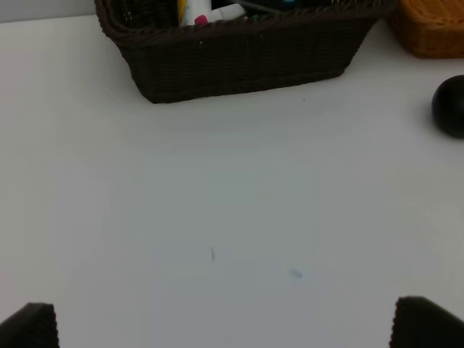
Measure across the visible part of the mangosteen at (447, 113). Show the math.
Physical size ≈ 5.6 cm
Opposite edges: (447, 79), (447, 134)
Size in pixels = 134 - 79 = 55 px
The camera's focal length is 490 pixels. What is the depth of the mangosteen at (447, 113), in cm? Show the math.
Depth = focal length · physical size / size in pixels = 490 · 5.6 / 55 = 49.9 cm
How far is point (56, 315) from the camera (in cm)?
39.1
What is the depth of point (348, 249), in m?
0.44
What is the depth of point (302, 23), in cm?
47.8
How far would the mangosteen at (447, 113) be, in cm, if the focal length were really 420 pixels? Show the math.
Depth = focal length · physical size / size in pixels = 420 · 5.6 / 55 = 42.8 cm
